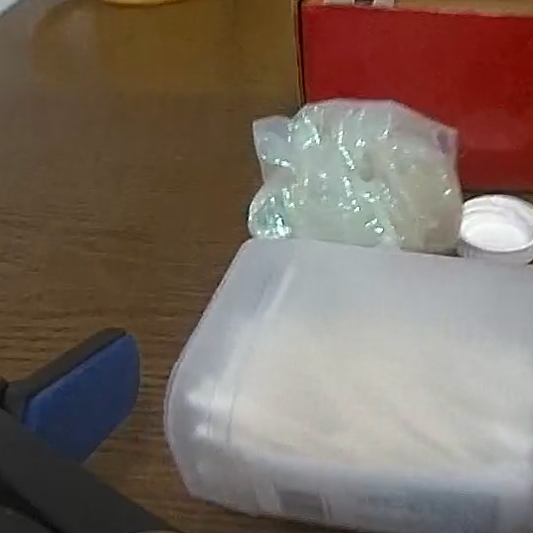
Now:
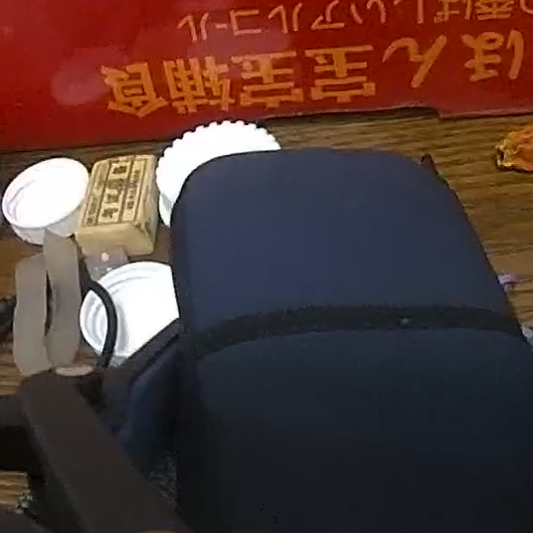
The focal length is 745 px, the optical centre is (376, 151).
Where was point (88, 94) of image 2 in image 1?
[532, 141]
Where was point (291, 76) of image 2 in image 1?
out of view
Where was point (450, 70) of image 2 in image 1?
out of view
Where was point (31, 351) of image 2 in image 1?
out of view
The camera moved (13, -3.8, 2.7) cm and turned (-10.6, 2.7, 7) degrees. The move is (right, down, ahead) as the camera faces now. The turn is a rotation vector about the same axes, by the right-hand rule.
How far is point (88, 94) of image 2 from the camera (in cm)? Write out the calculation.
In image 1: (532, 141)
Lens distortion: too large to triangulate
Depth ≈ 22.4 cm
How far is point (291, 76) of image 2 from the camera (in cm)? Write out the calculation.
In image 1: out of view, so can't triangulate
Depth ≈ 22.3 cm
